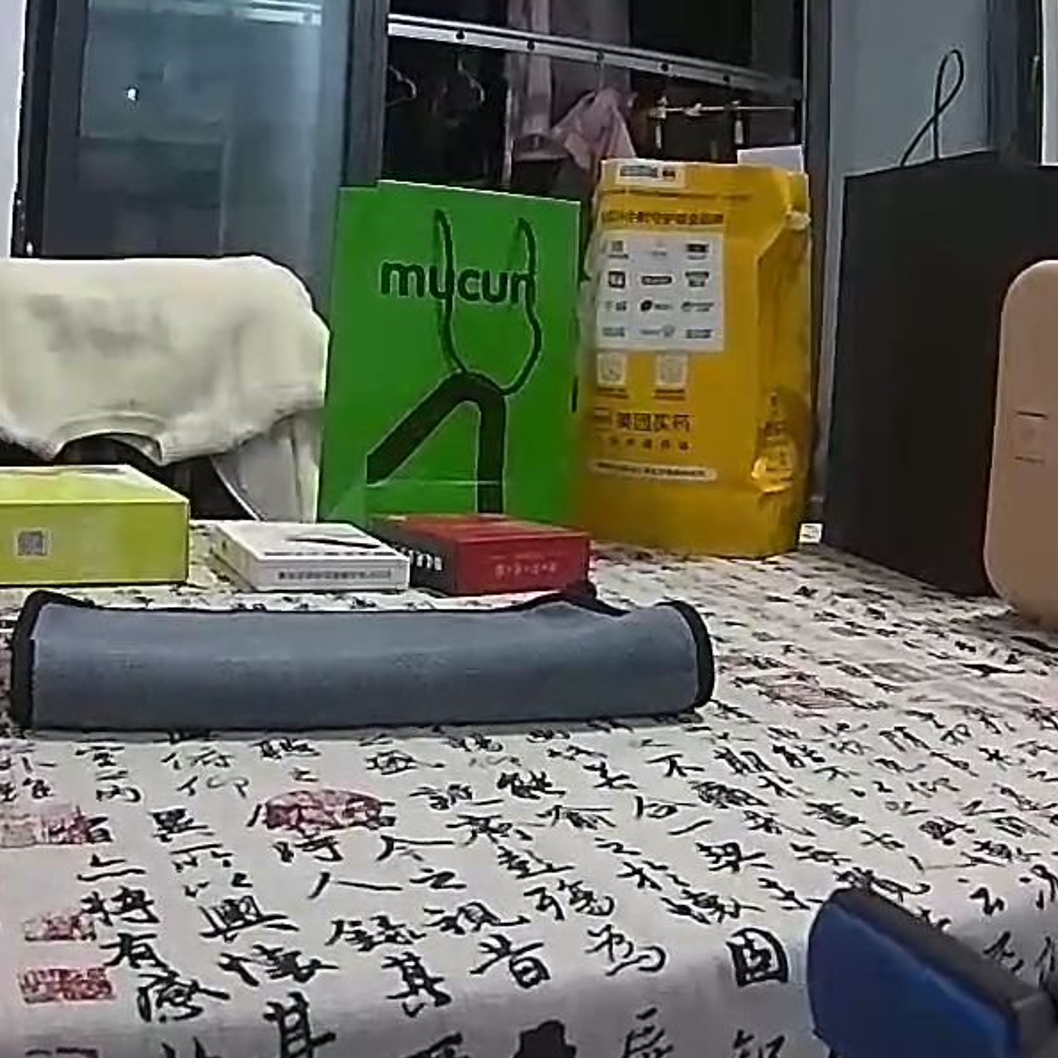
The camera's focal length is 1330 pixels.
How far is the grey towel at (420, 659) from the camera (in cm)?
55.5
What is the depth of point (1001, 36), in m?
2.851
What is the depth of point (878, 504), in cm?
103.9
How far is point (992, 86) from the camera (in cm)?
288.4
